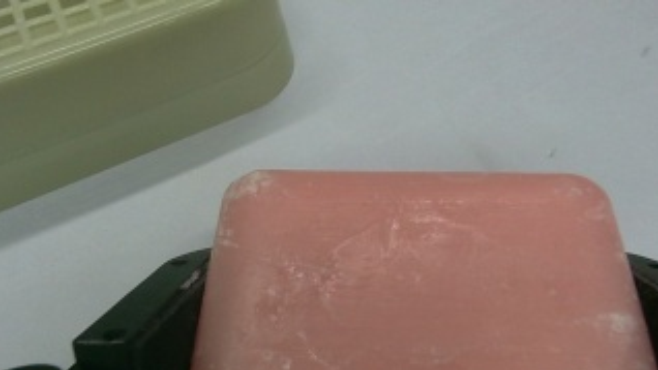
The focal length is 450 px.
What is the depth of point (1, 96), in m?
0.096
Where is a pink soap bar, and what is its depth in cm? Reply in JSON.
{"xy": [423, 333], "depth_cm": 6.9}
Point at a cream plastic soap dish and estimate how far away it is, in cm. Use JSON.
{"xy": [73, 81], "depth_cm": 10.0}
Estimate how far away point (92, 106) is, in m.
0.107
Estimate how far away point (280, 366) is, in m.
0.067
